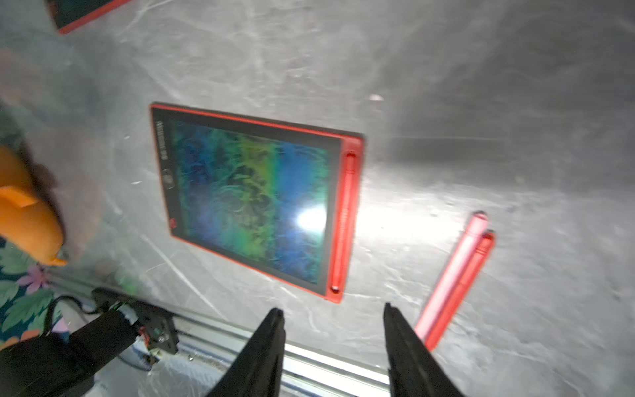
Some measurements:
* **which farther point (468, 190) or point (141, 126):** point (141, 126)
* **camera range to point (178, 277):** 300 mm
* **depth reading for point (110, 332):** 336 mm
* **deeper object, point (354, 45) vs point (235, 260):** point (235, 260)
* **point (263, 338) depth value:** 79 mm
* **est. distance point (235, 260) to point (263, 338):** 184 mm
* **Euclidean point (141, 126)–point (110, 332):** 302 mm
